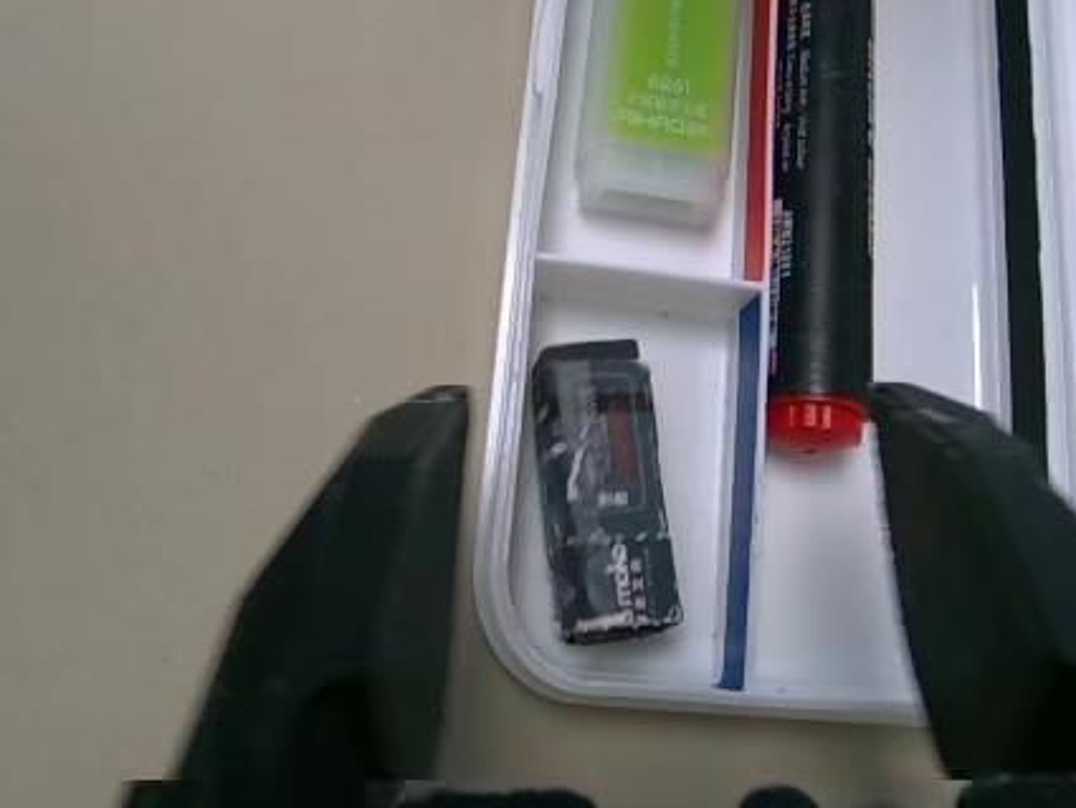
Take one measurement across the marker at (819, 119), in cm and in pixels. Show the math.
Actual span ≈ 1.6 cm
Opposite edges: (775, 119), (871, 121)
Span in pixels = sqrt((871 - 775)^2 + (121 - 119)^2) = 96 px
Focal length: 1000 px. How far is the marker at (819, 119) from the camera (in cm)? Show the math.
Depth = focal length * actual span / span in pixels = 1000 * 1.6 / 96 = 16.7 cm
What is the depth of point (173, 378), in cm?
15.1
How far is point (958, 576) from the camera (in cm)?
9.3
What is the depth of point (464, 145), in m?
0.17
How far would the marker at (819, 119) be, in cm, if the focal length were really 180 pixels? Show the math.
Depth = focal length * actual span / span in pixels = 180 * 1.6 / 96 = 3.0 cm
